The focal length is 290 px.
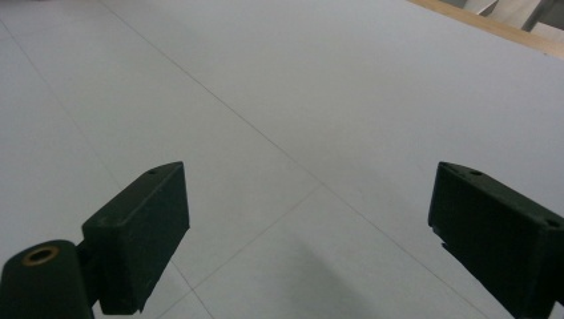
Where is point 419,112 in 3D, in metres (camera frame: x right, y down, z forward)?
(0.109, -0.037, 0.228)

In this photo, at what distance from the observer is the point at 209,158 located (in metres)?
0.19

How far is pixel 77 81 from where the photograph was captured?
23.1 cm

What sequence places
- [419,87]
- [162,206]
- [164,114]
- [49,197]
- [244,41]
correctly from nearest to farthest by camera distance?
[162,206], [49,197], [164,114], [419,87], [244,41]

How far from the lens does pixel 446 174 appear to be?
0.286ft

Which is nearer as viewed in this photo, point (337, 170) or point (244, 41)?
point (337, 170)

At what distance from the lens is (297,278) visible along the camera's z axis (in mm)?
142

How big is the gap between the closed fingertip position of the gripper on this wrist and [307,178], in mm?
70

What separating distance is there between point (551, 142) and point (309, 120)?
17.9 cm

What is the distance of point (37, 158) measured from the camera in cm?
18.0

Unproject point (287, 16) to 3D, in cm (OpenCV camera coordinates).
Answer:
(0.7, -16.1, 32.6)

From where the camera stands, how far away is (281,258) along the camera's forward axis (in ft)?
0.48

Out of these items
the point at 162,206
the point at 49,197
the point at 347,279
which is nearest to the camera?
the point at 162,206

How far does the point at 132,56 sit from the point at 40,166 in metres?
0.13

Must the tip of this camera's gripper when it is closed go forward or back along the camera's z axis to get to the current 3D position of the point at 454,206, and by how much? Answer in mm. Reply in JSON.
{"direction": "back", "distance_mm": 27}

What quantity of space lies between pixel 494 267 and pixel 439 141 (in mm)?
153

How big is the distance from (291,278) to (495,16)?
7.539ft

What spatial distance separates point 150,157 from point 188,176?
0.03 meters

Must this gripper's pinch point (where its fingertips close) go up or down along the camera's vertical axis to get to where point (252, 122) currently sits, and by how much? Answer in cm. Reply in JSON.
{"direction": "up", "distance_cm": 3.3}

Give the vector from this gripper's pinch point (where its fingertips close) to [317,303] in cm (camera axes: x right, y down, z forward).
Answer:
(0.8, 6.1, 2.2)

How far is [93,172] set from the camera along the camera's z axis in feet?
0.57

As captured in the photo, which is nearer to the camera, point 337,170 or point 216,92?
point 337,170

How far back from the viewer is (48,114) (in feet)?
0.67

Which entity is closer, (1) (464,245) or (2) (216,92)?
(1) (464,245)

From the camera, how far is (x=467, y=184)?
3.13 inches

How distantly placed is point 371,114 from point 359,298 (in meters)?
0.14

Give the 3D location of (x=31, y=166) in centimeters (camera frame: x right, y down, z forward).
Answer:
(-15.3, 0.5, 17.6)
